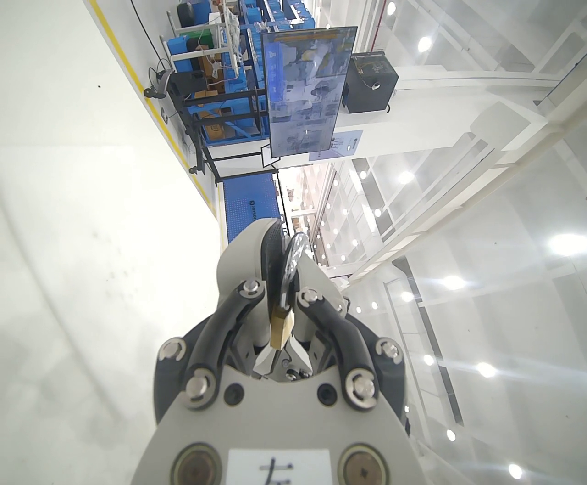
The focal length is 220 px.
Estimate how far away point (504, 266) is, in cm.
308.8
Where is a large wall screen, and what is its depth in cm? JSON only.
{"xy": [304, 91], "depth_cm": 221.7}
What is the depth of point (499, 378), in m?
3.12
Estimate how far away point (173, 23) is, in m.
2.45
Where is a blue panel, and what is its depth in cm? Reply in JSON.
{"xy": [251, 207], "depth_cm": 367.9}
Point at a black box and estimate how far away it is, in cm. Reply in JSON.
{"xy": [369, 83], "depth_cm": 274.4}
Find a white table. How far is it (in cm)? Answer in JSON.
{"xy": [69, 275], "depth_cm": 19.6}
